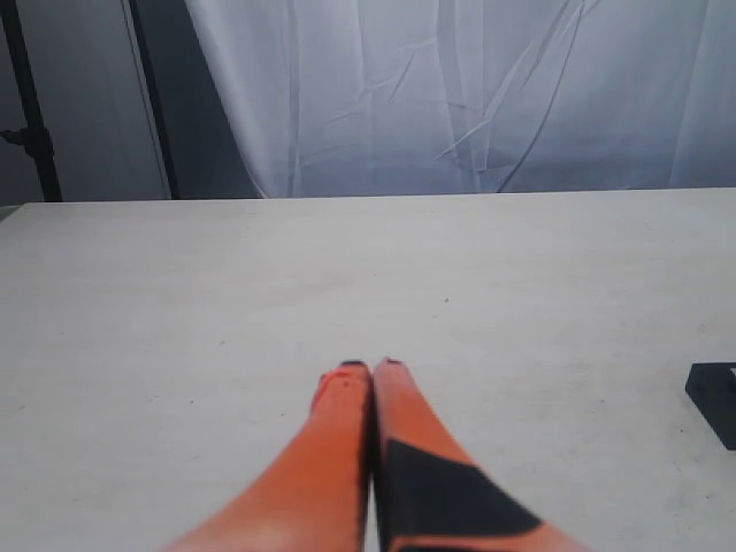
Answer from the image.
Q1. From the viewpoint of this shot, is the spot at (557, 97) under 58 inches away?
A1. yes

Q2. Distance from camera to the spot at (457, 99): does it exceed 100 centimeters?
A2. no

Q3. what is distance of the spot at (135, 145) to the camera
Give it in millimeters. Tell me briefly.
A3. The spot at (135, 145) lies at roughly 1116 millimeters from the camera.

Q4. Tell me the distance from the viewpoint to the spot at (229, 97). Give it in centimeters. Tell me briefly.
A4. Along the camera's viewing axis, the spot at (229, 97) is 75.8 centimeters out.

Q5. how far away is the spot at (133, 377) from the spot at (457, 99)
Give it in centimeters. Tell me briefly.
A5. As the crow flies, the spot at (457, 99) to the spot at (133, 377) is 53.1 centimeters.

